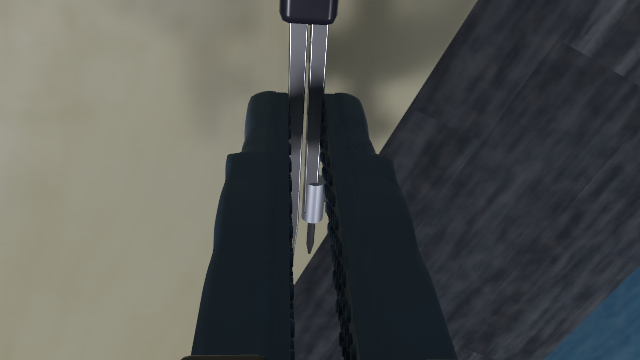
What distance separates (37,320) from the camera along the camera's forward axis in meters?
0.251

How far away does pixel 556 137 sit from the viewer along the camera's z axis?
3.541 feet

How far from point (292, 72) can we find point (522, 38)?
0.920 m

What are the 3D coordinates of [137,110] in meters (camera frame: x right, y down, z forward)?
(-0.065, -0.025, 0.201)

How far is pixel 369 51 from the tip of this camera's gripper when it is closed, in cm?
4.3

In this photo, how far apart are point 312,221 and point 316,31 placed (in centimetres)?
6.0

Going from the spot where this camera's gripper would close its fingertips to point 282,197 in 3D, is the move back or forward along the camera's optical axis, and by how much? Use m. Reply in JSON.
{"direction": "back", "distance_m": 0.052}

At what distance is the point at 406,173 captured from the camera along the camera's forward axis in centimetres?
110.4

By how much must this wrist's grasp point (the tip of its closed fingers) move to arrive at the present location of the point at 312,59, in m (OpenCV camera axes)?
(0.003, -0.014, -0.017)

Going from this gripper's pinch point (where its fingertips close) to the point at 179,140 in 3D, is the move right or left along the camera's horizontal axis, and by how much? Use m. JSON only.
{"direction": "left", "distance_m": 0.047}

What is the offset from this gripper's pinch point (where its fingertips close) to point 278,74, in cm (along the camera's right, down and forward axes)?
(-1.0, -1.9, 3.0)

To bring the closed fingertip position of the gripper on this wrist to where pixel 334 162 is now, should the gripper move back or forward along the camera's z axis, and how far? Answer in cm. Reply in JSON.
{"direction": "back", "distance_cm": 3.9}

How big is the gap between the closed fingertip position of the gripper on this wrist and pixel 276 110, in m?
0.018

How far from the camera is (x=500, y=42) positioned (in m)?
0.975

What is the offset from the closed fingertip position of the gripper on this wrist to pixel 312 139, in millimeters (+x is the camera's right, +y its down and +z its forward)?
(2, 6, -4)

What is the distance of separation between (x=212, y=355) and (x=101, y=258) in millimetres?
176

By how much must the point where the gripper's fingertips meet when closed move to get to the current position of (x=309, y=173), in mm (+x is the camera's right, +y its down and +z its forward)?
(1, 16, 2)

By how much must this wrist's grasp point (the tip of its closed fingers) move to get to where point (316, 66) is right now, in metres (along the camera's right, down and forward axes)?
(0.004, -0.012, -0.016)

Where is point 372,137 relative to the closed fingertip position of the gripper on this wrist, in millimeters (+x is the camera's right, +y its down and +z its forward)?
(24, 2, 44)

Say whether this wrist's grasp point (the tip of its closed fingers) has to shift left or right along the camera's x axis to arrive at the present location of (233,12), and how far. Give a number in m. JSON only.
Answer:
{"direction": "left", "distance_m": 0.024}
